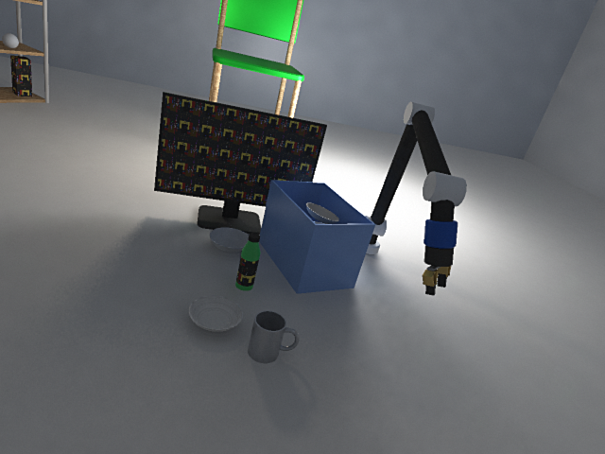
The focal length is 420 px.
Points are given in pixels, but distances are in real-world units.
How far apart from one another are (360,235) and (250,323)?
392 millimetres

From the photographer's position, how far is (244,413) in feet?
2.613

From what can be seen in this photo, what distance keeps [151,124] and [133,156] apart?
569 millimetres

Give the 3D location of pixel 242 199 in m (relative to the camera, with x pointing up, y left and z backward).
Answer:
(0.097, 0.208, -1.468)

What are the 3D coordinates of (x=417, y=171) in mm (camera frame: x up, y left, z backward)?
(363, -753, -2774)

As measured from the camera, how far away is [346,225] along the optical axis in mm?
1150

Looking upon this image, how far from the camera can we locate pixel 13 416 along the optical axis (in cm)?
69.0

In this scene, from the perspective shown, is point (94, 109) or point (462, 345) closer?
point (462, 345)

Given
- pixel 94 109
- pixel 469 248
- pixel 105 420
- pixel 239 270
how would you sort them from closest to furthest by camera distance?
pixel 105 420, pixel 239 270, pixel 469 248, pixel 94 109

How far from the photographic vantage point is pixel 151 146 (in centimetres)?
202.1

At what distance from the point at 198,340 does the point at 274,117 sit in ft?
2.447

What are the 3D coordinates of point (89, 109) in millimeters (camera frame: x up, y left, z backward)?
(647, 1172, -2325)

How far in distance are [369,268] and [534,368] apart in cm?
54.9

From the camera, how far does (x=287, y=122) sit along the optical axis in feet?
4.502

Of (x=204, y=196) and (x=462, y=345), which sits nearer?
(x=462, y=345)

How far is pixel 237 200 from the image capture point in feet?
4.814

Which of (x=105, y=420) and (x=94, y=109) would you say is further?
(x=94, y=109)

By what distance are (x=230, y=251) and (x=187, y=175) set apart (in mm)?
313

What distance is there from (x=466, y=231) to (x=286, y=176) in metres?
0.987

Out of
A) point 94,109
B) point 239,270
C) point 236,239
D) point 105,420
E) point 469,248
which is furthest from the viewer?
point 94,109

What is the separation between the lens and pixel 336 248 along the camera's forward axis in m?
1.174

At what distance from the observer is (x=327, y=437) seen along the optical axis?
79.2 cm

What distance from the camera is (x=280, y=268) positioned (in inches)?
50.39
